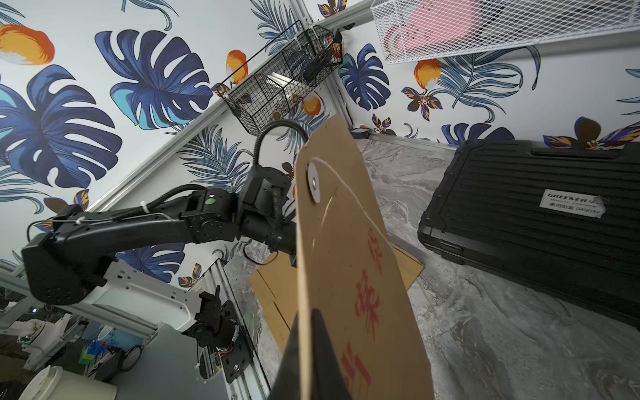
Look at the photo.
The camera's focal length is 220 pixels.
Question: Identify the one closer to the camera: the spot at (x=527, y=303) or the spot at (x=162, y=247).
Answer: The spot at (x=527, y=303)

Question: Check if the spot at (x=226, y=353) is closer to camera than the spot at (x=532, y=239). True or false?
Answer: False

Question: Which has the larger depth value, the spot at (x=573, y=319) or the spot at (x=76, y=101)?
Answer: The spot at (x=76, y=101)

Question: I need the actual distance from the spot at (x=162, y=247) to the spot at (x=76, y=101), not the on-screen one. (in cm)
Answer: Approximately 42.0 centimetres

Question: Find the depth of the spot at (x=471, y=295). (in cm)
Answer: Approximately 40.9 centimetres

